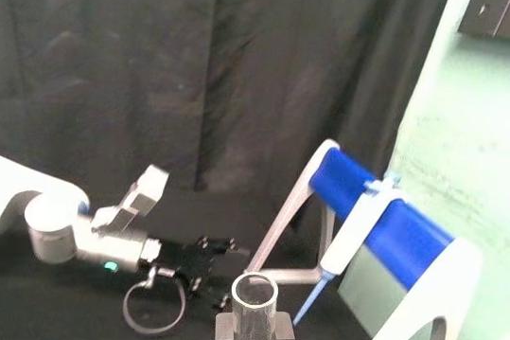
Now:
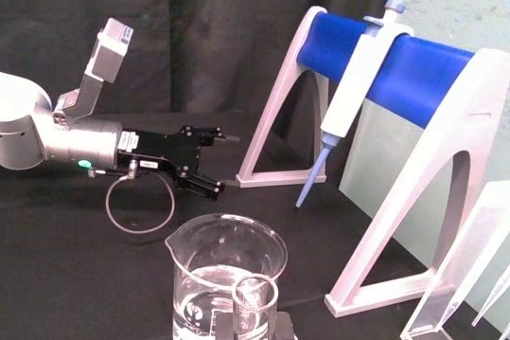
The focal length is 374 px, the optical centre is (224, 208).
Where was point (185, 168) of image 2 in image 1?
[198, 280]
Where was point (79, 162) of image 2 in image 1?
[106, 264]
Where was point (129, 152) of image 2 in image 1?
[150, 261]
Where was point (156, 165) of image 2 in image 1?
[172, 273]
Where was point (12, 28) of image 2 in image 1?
[64, 112]
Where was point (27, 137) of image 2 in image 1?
[65, 241]
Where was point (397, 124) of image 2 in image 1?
hidden
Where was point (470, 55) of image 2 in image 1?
[450, 240]
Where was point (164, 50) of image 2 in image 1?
[194, 139]
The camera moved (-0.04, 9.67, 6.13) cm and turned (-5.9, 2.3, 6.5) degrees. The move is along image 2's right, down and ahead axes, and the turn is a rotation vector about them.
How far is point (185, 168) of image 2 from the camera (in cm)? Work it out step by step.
In image 1: (198, 280)
Lens distortion: small
Without the rotation = (198, 280) rotated by (5.9, -2.3, -6.5) degrees = (189, 244)
Disparity in y = 244 - 168 = 76 px
Pixels from centre = 244 - 208 = 36 px
Depth = (focal length * move down - pixels from centre * move ahead) / disparity = (374 * 9.67 - 36 * 6.13) / 76 = (3616.58 - 220.68) / 76 = 3395.9 / 76 = 44.7 cm
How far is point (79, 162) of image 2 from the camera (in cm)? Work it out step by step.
In image 1: (106, 264)
Lens distortion: small
Without the rotation = (106, 264) rotated by (5.9, -2.3, -6.5) degrees = (96, 239)
Disparity in y = 239 - 162 = 77 px
Pixels from centre = 239 - 208 = 31 px
Depth = (focal length * move down - pixels from centre * move ahead) / disparity = (374 * 9.67 - 31 * 6.13) / 77 = (3616.58 - 190.03) / 77 = 3426.55 / 77 = 44.5 cm
